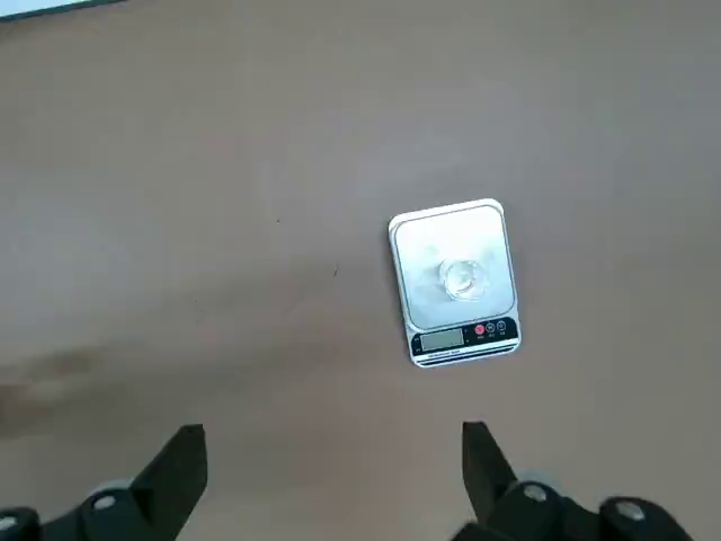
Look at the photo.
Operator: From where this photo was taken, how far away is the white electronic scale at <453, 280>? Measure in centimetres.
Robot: The depth is 55.1 centimetres.
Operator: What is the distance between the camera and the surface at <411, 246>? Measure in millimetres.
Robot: Roughly 547 millimetres.
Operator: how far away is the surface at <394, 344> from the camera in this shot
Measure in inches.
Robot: Its depth is about 23.2 inches.
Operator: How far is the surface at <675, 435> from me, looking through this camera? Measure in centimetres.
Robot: Roughly 60.4 centimetres from the viewpoint.
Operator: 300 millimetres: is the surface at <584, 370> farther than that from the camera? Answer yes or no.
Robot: yes
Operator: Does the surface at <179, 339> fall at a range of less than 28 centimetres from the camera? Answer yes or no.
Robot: no
